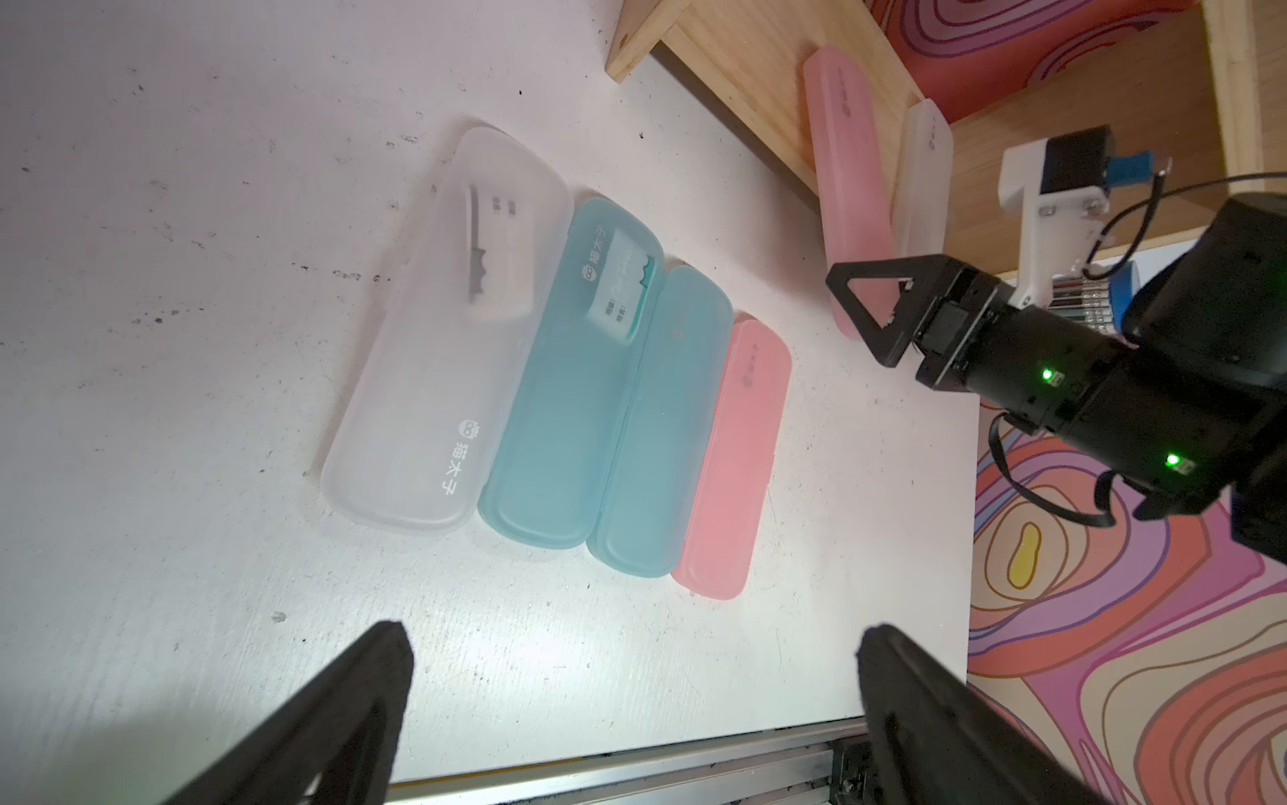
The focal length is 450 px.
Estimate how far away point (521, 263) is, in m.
0.28
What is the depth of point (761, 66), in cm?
33.0
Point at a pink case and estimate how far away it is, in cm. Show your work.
Location: (712, 568)
Edges: (704, 595), (771, 330)
Apparent span = √((771 - 704)² + (595 - 330)²) = 273 px
Real span ≈ 22.0 cm
Depth = focal length × real span / apparent span = 450 × 22.0 / 273 = 36.3 cm
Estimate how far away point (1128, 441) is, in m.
0.23
